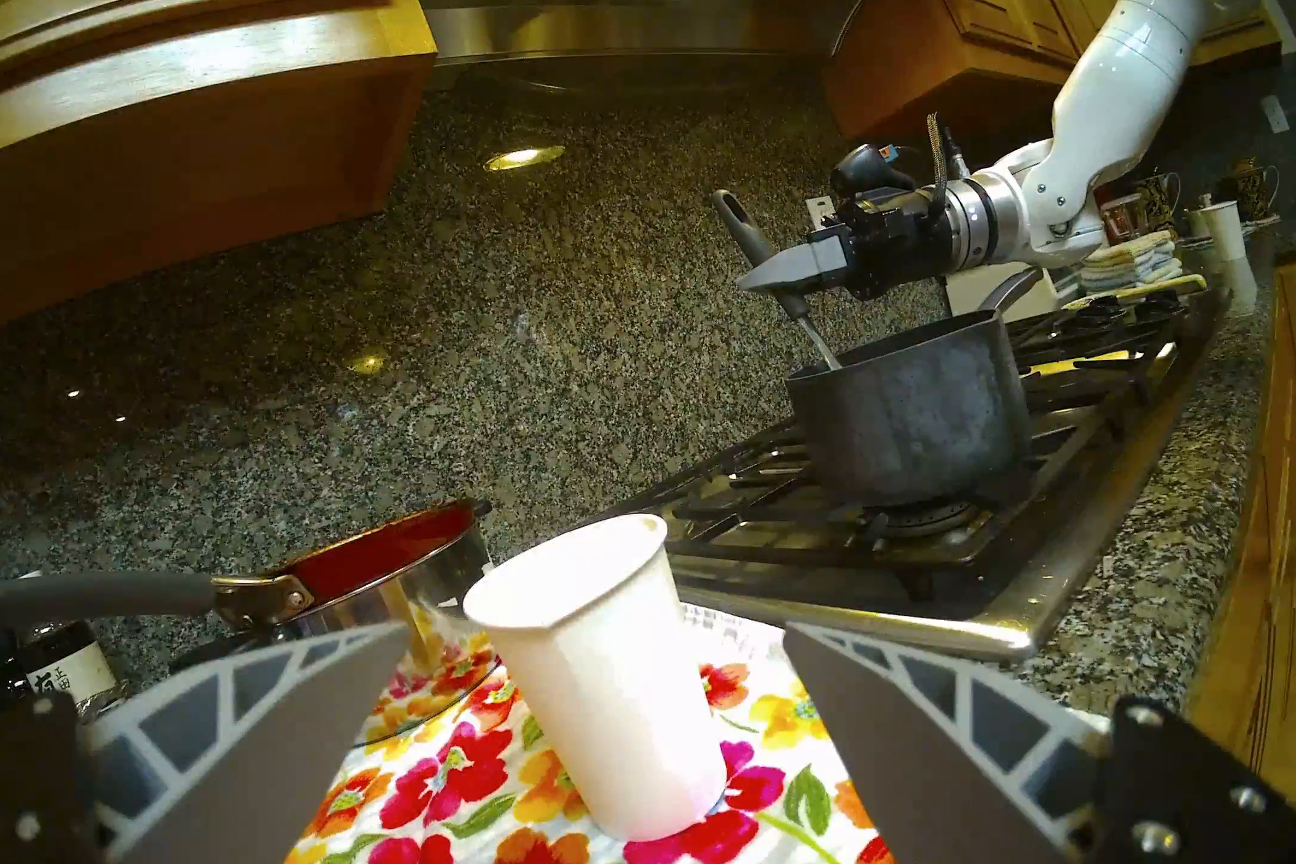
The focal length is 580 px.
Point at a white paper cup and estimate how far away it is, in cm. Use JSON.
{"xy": [581, 614], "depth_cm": 18.2}
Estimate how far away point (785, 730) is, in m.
0.244
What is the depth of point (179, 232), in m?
0.507
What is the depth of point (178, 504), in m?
0.552
